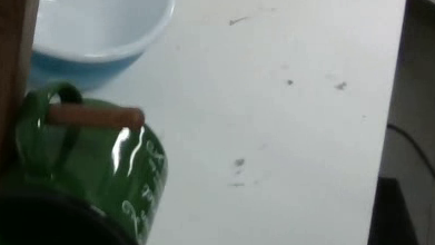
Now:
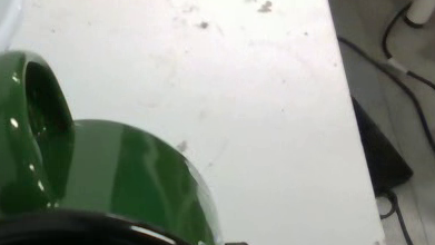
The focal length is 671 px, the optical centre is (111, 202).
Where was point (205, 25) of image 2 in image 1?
[290, 82]
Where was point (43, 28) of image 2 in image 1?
[172, 43]
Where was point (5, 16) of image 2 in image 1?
[154, 27]
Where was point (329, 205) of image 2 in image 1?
[330, 241]
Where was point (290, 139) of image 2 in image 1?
[321, 186]
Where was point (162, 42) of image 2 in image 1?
[254, 84]
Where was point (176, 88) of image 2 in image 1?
[251, 120]
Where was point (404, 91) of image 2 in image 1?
out of view
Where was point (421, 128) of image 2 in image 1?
out of view
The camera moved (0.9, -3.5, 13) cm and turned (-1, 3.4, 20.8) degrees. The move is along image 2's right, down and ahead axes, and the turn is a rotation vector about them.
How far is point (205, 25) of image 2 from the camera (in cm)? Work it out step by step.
Same point in image 1: (290, 82)
Lens distortion: small
With the camera's turn undone = (290, 82) rotated by (1, -3.4, -20.8) degrees = (194, 23)
Disparity in x = 194 - 205 = -11 px
Pixels from centre = 194 - 111 = 83 px
Depth = (focal length * move right - pixels from centre * move ahead) / disparity = (671 * 0.9 - 83 * 13) / (-11) = (603.9 - 1079) / (-11) = -475.1 / (-11) = 43.2 cm
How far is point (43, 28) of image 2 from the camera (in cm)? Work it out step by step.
Same point in image 1: (172, 43)
Lens distortion: small
With the camera's turn undone = (172, 43) rotated by (1, -3.4, -20.8) degrees = (70, 27)
Disparity in x = 70 - 43 = 27 px
Pixels from centre = 70 - 111 = -41 px
Depth = (focal length * move right - pixels from centre * move ahead) / disparity = (671 * 0.9 - (-41) * 13) / 27 = (603.9 - (-533)) / 27 = 1136.9 / 27 = 42.1 cm
